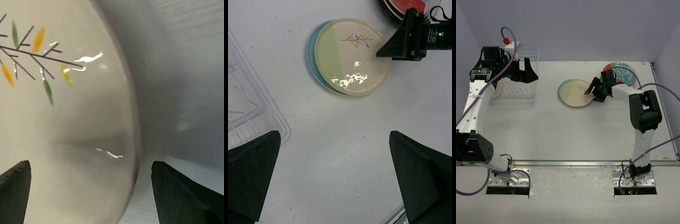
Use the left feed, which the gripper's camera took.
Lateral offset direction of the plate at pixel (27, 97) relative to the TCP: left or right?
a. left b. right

a

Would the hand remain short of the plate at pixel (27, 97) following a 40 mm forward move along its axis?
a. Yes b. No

a

